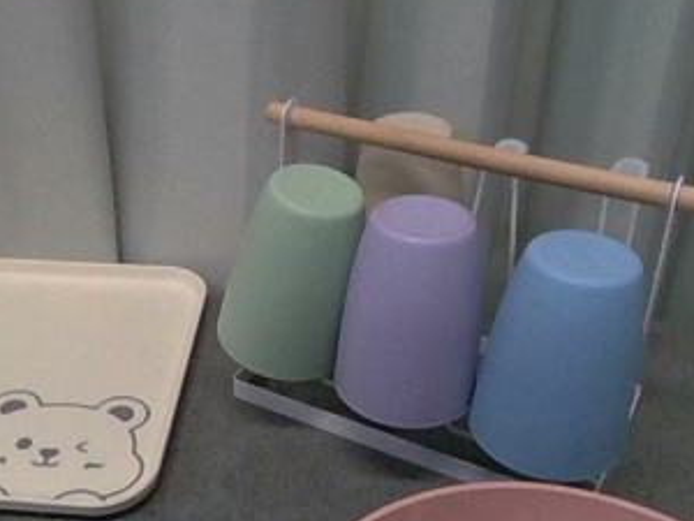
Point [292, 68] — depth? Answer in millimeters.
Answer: That's 625 mm.
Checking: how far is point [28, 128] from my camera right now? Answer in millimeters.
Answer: Roughly 642 mm.
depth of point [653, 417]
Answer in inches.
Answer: About 23.9 in.
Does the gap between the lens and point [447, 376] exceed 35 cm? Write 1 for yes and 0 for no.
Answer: 1
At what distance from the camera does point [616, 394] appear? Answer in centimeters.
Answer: Point [616, 394] sits about 44.7 cm away.
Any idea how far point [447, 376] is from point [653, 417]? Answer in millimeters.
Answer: About 196 mm, straight-line.
